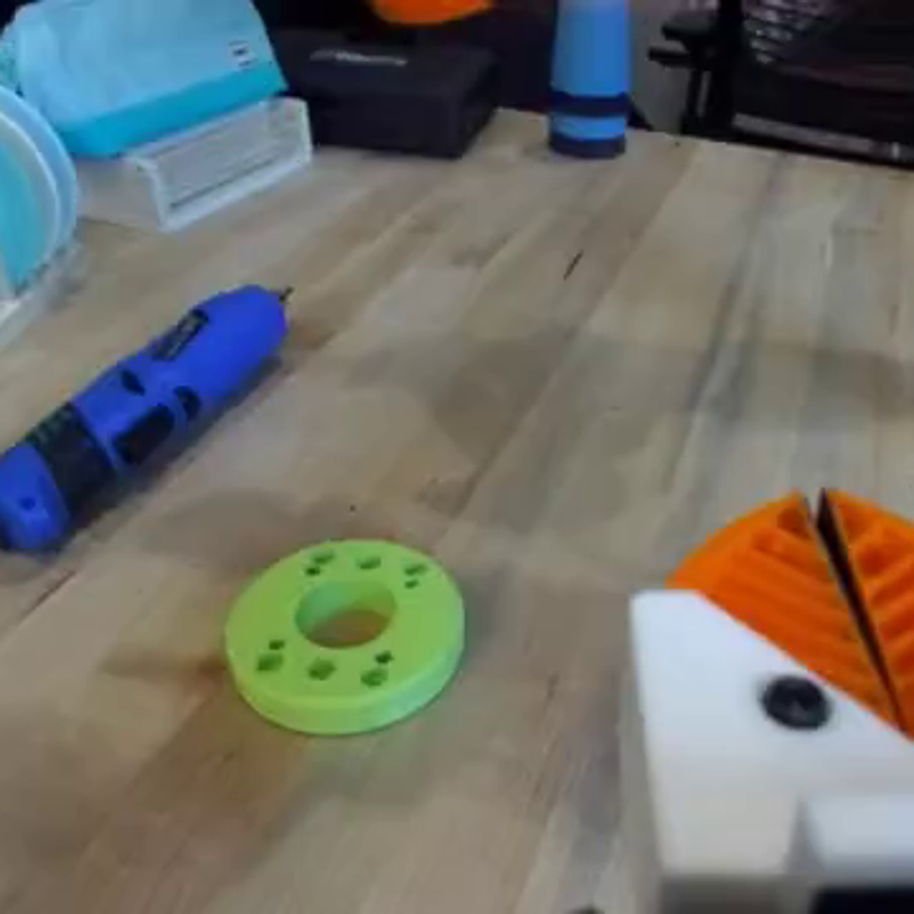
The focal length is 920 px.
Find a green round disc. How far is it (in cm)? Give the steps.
Position in the image: (346, 613)
Edges: (224, 637), (463, 637)
Span in pixels = 463 - 224 = 239 px
True span ~ 8.8 cm
Depth = focal length * true span / span in pixels = 920 * 8.8 / 239 = 33.9 cm
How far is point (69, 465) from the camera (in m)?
0.399
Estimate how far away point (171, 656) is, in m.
0.358
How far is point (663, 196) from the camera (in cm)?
79.4
